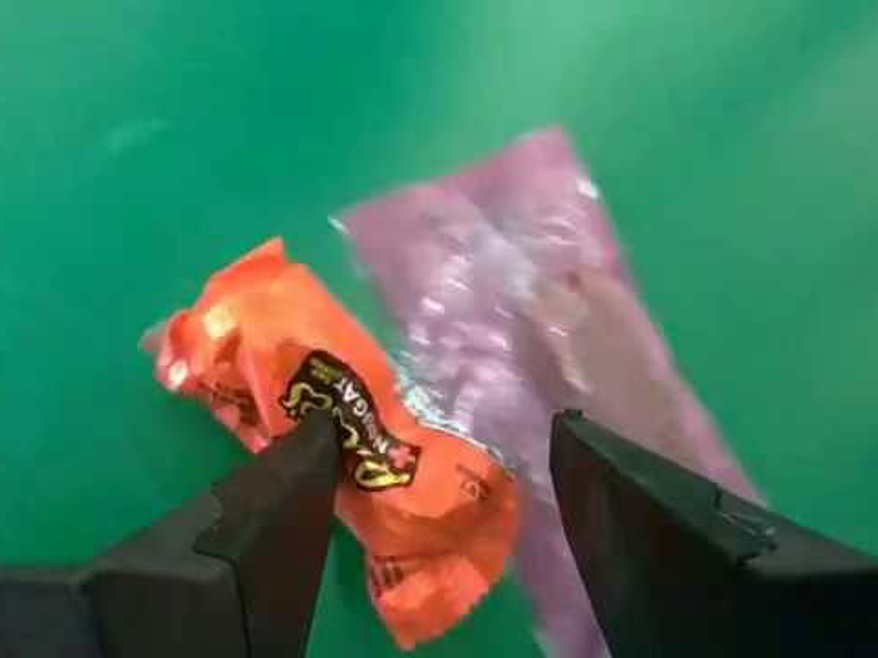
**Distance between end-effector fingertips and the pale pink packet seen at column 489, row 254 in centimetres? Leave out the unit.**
5

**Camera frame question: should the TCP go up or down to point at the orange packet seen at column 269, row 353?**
up

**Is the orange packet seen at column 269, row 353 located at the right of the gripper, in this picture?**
no

